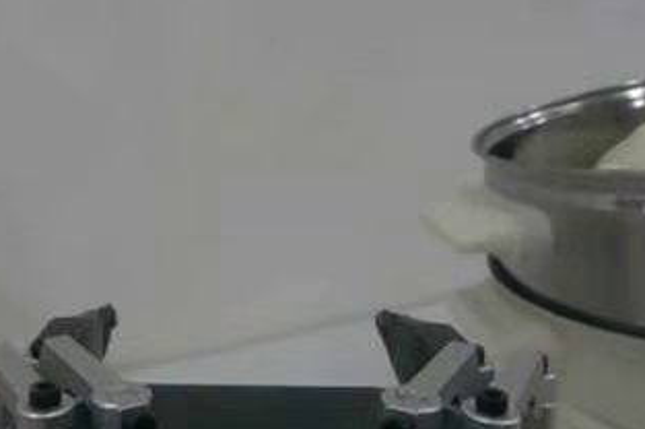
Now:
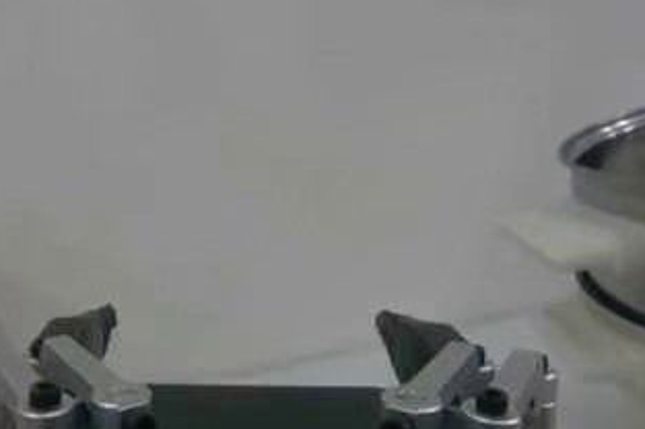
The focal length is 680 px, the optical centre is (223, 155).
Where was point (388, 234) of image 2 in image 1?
[324, 220]
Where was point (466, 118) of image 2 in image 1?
[401, 108]
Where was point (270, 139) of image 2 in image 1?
[210, 125]
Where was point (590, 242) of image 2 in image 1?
[493, 227]
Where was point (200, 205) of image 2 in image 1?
[140, 190]
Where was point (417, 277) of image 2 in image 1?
[351, 262]
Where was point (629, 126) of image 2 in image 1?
[541, 118]
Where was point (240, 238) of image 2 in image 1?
[178, 223]
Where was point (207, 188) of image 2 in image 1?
[146, 173]
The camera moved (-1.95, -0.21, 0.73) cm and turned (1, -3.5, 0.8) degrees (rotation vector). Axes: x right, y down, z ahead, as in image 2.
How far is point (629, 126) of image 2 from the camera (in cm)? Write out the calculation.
Same point in image 1: (541, 118)
Lens distortion: small
With the camera's turn undone = (541, 118) rotated by (-1, 3.5, -0.8) degrees = (592, 124)
Shift in x = 592 - 629 = -37 px
Pixels from centre = 592 - 223 = 369 px
Depth = (focal length * move right - pixels from centre * move ahead) / shift = (680 * (-1.95) - 369 * 0.73) / (-37) = (-1326 - 269.37) / (-37) = -1595.37 / (-37) = 43.1 cm
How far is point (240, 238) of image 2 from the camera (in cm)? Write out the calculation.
Same point in image 1: (178, 223)
Lens distortion: small
With the camera's turn undone = (178, 223) rotated by (-1, 3.5, -0.8) degrees = (221, 235)
Shift in x = 221 - 240 = -19 px
Pixels from centre = 221 - 223 = -2 px
Depth = (focal length * move right - pixels from centre * move ahead) / shift = (680 * (-1.95) - (-2) * 0.73) / (-19) = (-1326 - (-1.46)) / (-19) = -1324.54 / (-19) = 69.7 cm
